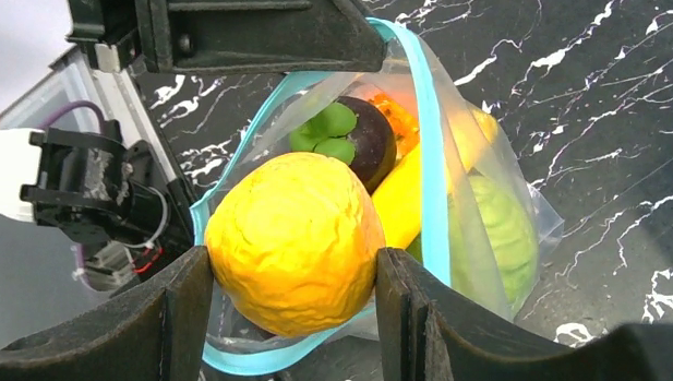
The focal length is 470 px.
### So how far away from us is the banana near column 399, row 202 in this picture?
10.7 inches

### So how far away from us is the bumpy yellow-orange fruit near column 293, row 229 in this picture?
5.1 inches

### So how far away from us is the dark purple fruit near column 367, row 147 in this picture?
11.0 inches

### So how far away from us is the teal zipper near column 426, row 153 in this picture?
6.7 inches

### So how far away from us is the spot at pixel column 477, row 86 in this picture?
17.0 inches

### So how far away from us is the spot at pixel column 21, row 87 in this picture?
25.2 inches

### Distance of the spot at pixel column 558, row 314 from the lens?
13.8 inches

